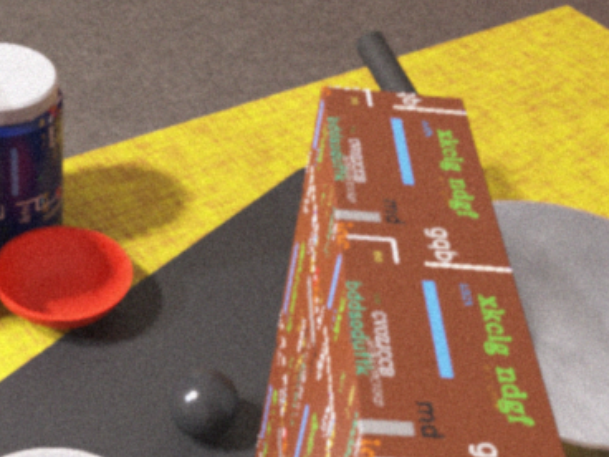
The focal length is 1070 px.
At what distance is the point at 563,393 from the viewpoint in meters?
0.720

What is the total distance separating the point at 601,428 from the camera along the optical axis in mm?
701

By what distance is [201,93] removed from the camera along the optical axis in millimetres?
2377

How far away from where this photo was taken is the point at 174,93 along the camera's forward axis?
2.362 m

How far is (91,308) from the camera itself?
717mm

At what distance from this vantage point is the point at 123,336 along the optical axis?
2.319ft

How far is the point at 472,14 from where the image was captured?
284.5cm

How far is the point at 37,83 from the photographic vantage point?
0.697 m

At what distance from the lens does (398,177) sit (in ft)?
1.228

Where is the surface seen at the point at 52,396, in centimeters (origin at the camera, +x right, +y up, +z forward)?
(-15.7, -10.4, 65.9)
